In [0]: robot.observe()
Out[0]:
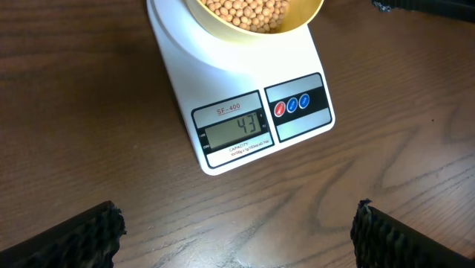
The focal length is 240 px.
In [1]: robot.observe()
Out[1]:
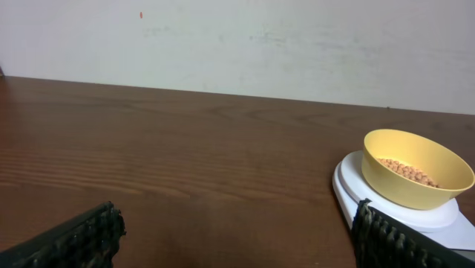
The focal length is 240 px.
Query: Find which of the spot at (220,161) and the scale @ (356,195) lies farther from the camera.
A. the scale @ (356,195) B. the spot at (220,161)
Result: B
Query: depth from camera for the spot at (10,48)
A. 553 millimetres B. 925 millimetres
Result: A
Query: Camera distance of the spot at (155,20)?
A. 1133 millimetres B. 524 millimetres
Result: B
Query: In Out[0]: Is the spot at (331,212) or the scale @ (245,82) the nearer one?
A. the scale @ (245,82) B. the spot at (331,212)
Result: A
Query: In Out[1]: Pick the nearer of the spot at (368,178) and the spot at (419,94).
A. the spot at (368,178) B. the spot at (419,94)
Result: A
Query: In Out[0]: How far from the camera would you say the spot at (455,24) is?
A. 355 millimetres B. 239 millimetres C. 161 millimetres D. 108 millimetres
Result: A
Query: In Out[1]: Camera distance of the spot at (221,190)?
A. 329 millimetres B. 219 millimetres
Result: A
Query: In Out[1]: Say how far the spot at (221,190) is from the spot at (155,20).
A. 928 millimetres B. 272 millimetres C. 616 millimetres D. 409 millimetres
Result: D
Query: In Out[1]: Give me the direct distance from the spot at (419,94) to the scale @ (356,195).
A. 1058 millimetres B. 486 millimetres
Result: B
